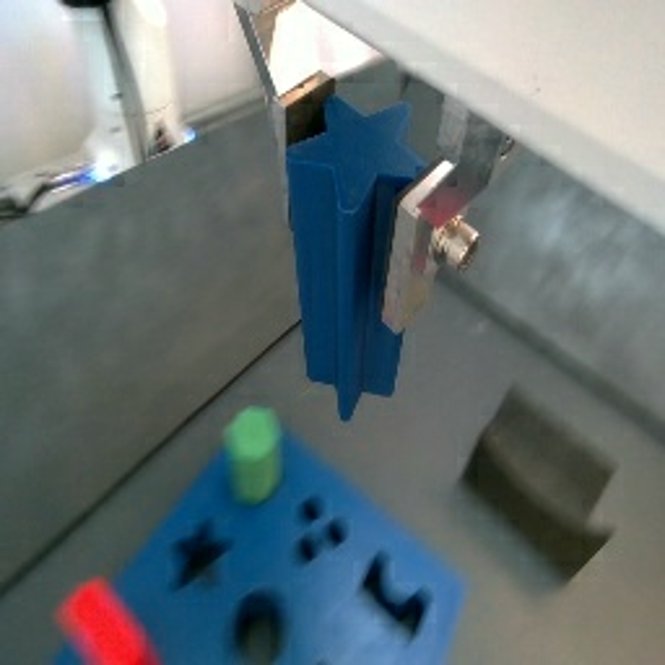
Operator: At what distance from the camera does the spot at pixel (294, 528) appear?
a) 27.7 inches
b) 13.7 inches
c) 6.8 inches
Robot: b
Operator: Please tell me the depth of the spot at pixel (455, 523) as seen from the camera.
a) 9.6 inches
b) 16.3 inches
Robot: b
Operator: Distance of the spot at pixel (66, 575) from the lens?
a) 27.9 inches
b) 14.2 inches
c) 55.0 inches
Robot: b
Operator: How far off is the spot at pixel (580, 424) from whoever took this picture?
a) 9.4 inches
b) 19.5 inches
c) 40.4 inches
Robot: b
Operator: How far off is the spot at pixel (455, 224) from whoever took this picture?
a) 4.1 inches
b) 2.3 inches
Robot: a
Operator: Depth estimate for the spot at pixel (201, 497), please.
a) 14.0 inches
b) 48.2 inches
c) 7.6 inches
d) 26.0 inches
Robot: a
Operator: Tell me the distance from the viewpoint to the spot at pixel (248, 598).
a) 5.8 inches
b) 2.7 inches
c) 27.3 inches
d) 12.6 inches
Robot: d
